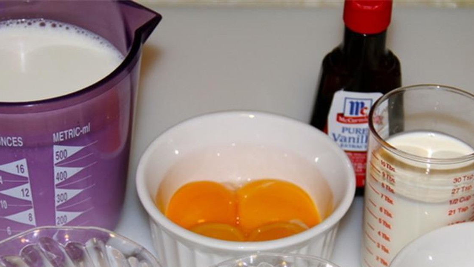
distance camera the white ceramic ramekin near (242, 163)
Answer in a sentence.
It's 0.736 m away.
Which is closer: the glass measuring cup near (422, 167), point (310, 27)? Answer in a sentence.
The glass measuring cup near (422, 167) is nearer the lens.
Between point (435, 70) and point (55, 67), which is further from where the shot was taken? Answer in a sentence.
Point (435, 70) is further away.
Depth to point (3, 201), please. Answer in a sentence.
Its depth is about 0.680 m.
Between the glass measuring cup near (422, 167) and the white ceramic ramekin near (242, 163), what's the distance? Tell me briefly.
Approximately 0.106 m.
